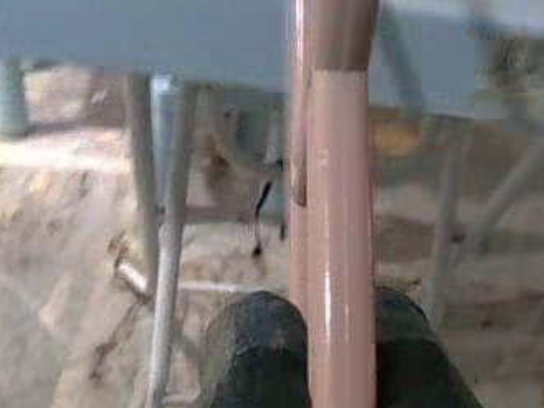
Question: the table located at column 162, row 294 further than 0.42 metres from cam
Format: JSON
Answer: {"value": true}

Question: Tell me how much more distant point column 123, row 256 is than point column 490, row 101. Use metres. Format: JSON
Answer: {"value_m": 0.982}

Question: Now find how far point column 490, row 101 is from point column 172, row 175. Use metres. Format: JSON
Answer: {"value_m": 0.555}

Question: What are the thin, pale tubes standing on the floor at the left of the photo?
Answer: Furniture legs

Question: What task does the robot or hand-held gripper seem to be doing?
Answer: It seems to be holding or handling a long, shiny, pinkish object.

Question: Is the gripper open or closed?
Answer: Partly open, fingers apart

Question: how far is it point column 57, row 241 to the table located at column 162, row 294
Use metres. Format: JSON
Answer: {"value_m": 0.550}

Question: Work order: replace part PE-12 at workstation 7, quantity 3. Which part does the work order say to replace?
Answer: The work order says to replace part PE-12.

